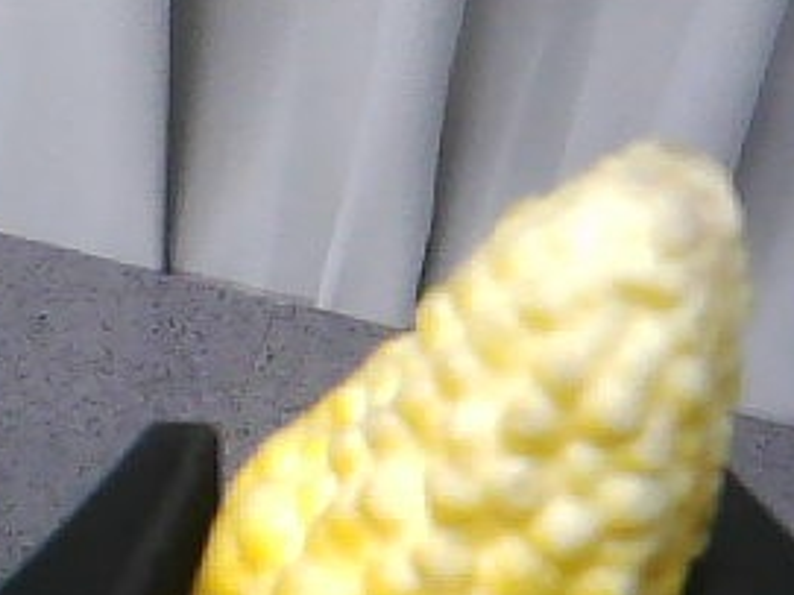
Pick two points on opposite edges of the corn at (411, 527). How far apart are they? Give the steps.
True size ≈ 3.1 cm
Opposite edges: (230, 497), (684, 574)
Size in pixels = sqrt((684 - 230)^2 + (574 - 497)^2) = 460 px
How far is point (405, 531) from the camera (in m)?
0.09
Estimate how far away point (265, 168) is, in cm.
66.9
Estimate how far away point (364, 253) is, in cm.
67.3
